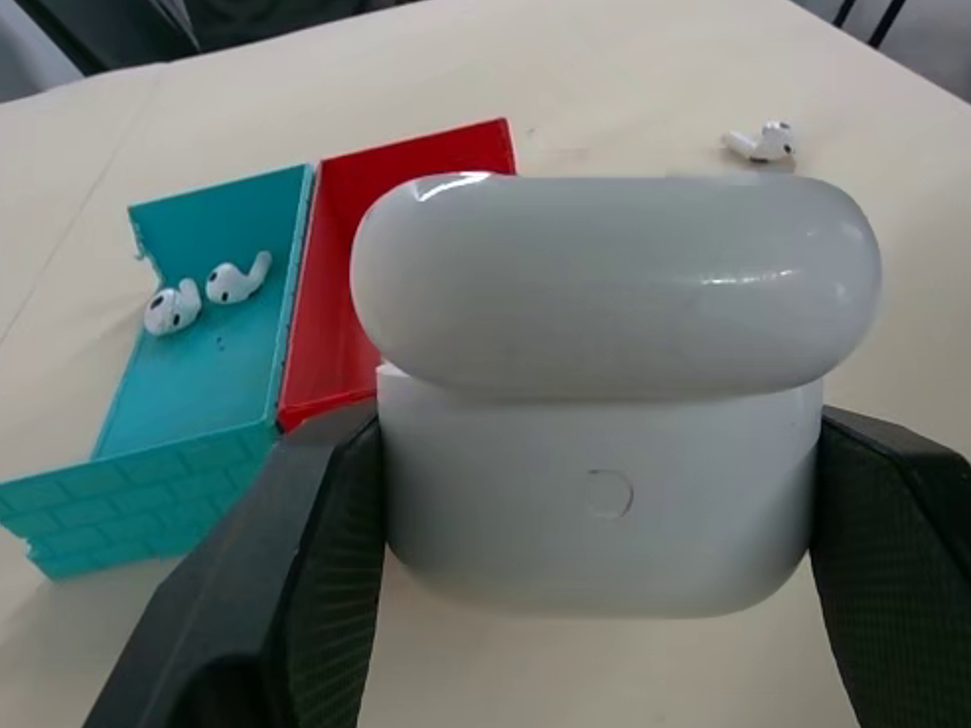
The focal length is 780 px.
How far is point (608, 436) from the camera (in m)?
0.082
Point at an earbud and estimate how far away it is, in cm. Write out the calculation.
Location: (229, 287)
Endpoints: (206, 290), (267, 271)
Apparent size = √((267 - 206)² + (290 - 271)²) = 64 px
True size ≈ 2.4 cm
Depth = focal length × true size / apparent size = 780 × 2.4 / 64 = 29.2 cm
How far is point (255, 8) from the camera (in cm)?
94.2
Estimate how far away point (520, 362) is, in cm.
7.7
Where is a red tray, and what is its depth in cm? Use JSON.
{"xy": [330, 369], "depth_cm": 24.1}
